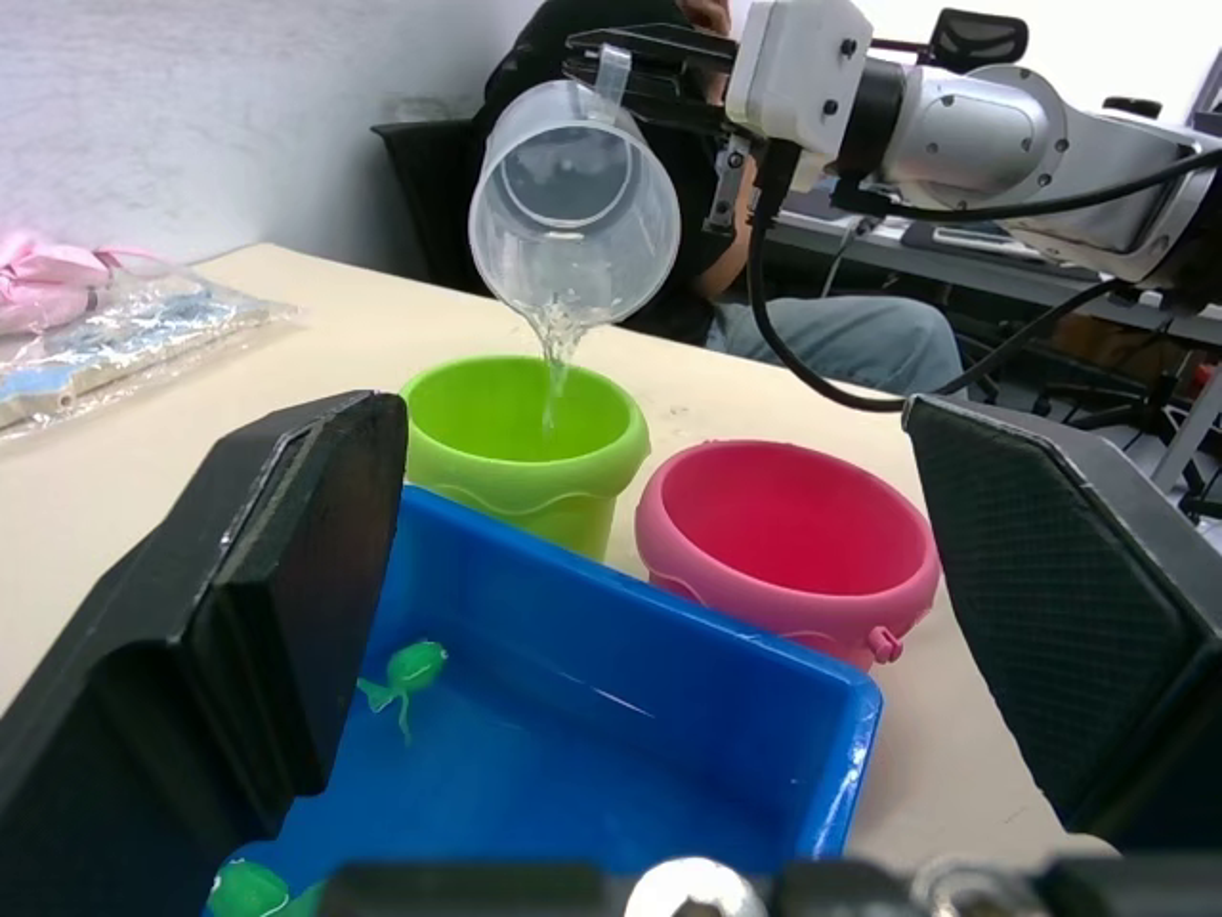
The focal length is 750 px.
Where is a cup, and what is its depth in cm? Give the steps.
Pixel: (571, 209)
Endpoints: (552, 311), (606, 102)
Apparent size = √((606 − 552)² + (311 − 102)²) = 216 px
Real size ≈ 9.4 cm
Distance = focal length × real size / apparent size = 750 × 9.4 / 216 = 32.6 cm
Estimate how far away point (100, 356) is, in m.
0.51
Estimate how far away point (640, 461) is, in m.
0.32
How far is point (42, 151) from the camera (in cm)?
62.1
